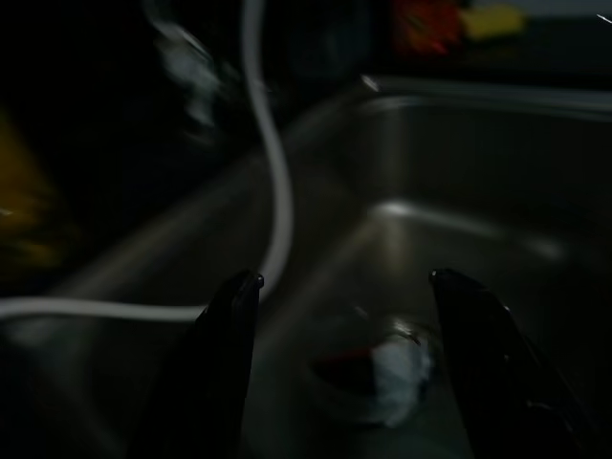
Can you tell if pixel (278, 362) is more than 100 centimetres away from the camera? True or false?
False.

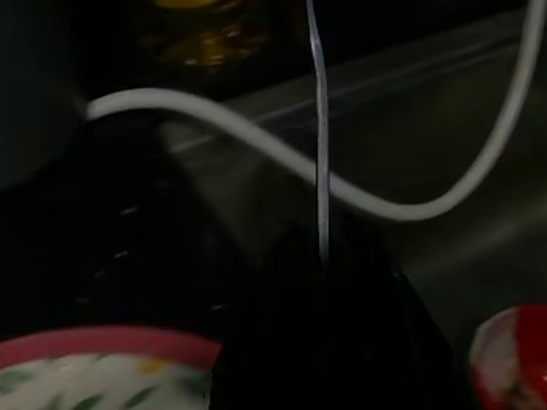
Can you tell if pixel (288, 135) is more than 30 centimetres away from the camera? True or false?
True.

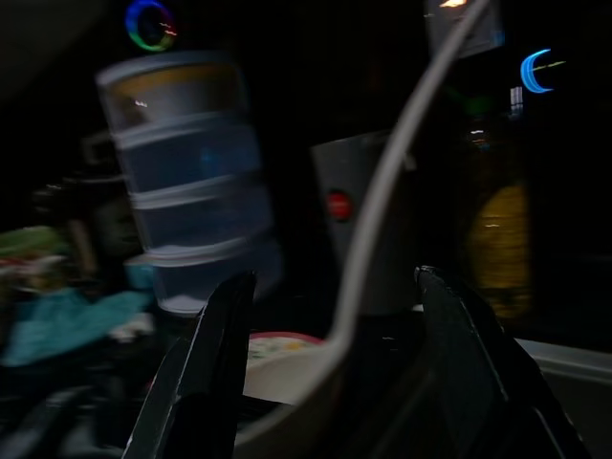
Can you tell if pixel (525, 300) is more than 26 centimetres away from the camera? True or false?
True.

